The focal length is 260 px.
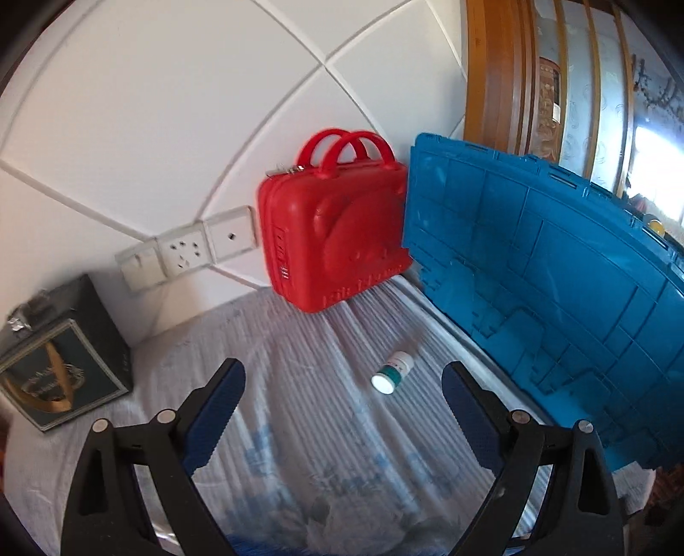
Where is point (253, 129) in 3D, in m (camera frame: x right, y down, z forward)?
(-0.137, -0.250, 0.341)

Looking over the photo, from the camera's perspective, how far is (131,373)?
315mm

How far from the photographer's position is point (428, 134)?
304 mm

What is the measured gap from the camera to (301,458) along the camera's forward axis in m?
0.256

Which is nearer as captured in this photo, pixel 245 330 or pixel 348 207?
pixel 348 207

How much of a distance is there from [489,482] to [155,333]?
567 millimetres

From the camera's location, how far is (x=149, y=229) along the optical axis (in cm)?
31.5

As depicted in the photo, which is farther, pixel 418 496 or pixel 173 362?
pixel 173 362

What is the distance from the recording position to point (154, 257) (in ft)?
1.093

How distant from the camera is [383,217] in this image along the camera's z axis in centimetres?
39.3

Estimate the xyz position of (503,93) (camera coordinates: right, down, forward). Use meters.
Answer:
(0.469, -0.563, 0.484)

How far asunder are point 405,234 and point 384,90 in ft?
1.081

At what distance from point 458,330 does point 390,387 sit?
6.72 inches

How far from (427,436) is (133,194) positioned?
0.517 m

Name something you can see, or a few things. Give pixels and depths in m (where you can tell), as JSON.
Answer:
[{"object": "green band", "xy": [392, 372]}, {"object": "blue plastic crate", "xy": [556, 291], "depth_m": 0.199}, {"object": "dark gift box", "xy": [60, 355]}, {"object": "wall sockets", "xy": [188, 252], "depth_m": 0.369}]

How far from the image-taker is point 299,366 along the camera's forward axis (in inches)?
14.27

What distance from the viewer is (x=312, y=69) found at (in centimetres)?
33.1

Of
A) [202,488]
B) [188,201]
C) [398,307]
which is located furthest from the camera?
[398,307]
